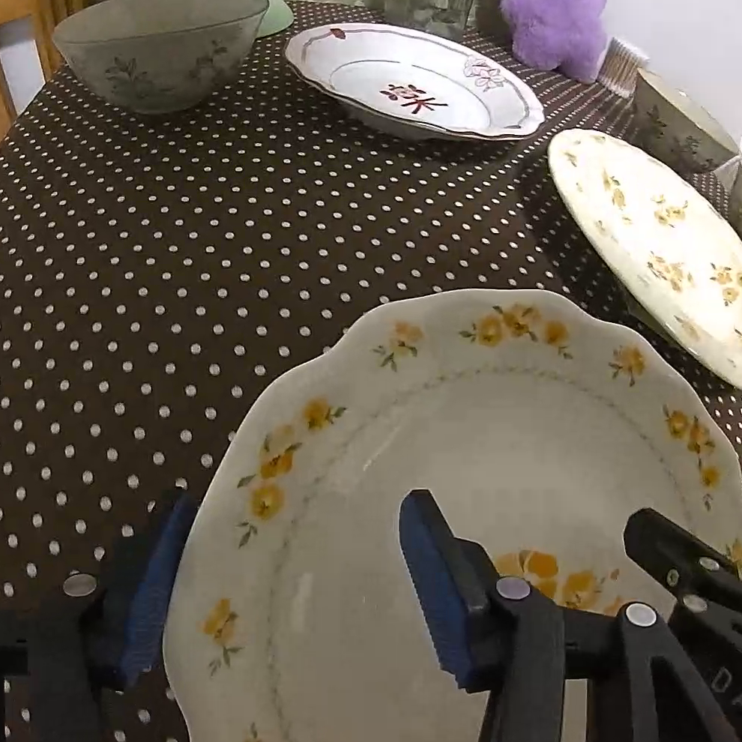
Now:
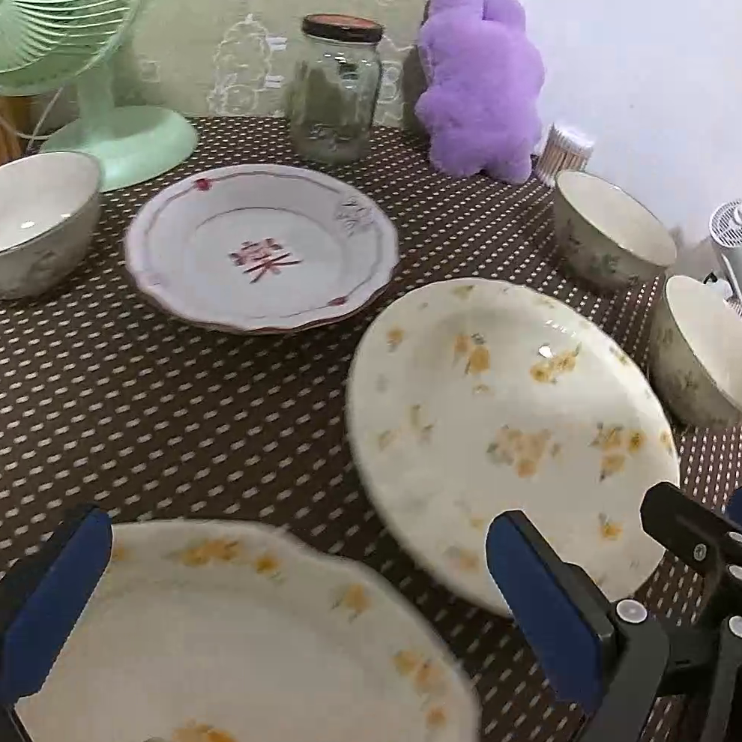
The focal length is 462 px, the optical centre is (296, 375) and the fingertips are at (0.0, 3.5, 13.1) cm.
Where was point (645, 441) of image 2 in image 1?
out of view
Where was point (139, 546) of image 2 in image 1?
[425, 329]
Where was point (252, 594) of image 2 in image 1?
[544, 372]
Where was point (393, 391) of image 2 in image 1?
[588, 194]
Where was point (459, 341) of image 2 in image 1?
[604, 177]
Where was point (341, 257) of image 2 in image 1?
[483, 105]
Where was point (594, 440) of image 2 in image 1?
[712, 276]
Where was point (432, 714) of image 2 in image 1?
[707, 474]
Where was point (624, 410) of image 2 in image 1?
[729, 255]
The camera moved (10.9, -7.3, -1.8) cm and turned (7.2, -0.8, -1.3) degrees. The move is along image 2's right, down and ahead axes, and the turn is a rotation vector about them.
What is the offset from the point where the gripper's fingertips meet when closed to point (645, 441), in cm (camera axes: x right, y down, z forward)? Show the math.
Same point in image 1: out of view, so can't triangulate
Depth ≈ 21.2 cm
Right of the camera ≈ 20.5 cm
Down from the camera ≈ 3.9 cm
From the fingertips = (right, down, depth) − fingertips = (20.5, 3.9, 21.2) − (0.0, 3.5, 13.1) = (20.5, 0.4, 8.1) cm
Would the fingertips close on that exact spot? no
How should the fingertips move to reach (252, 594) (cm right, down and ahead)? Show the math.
Same point in image 1: (544, 372)
Lens distortion: too large to triangulate
Depth ≈ 16.1 cm
Right of the camera ≈ -1.6 cm
Down from the camera ≈ 8.3 cm
From the fingertips = (right, down, depth) − fingertips = (-1.6, 8.3, 16.1) − (0.0, 3.5, 13.1) = (-1.6, 4.8, 3.0) cm
Would the fingertips close on that exact spot? no
